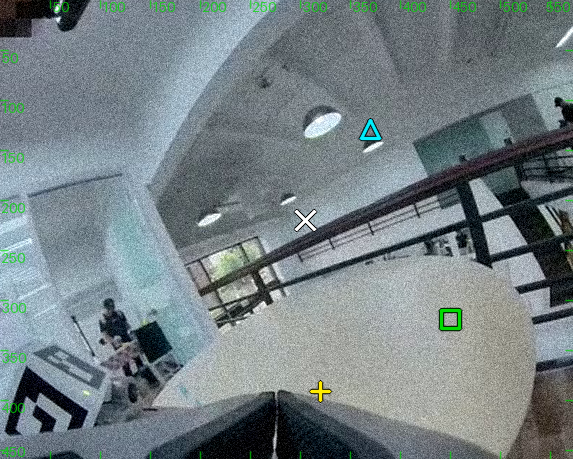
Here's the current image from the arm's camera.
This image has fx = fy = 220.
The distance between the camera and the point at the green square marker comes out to 304mm.
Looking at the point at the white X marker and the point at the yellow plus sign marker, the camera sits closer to the point at the yellow plus sign marker.
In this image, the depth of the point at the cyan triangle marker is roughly 5915mm.
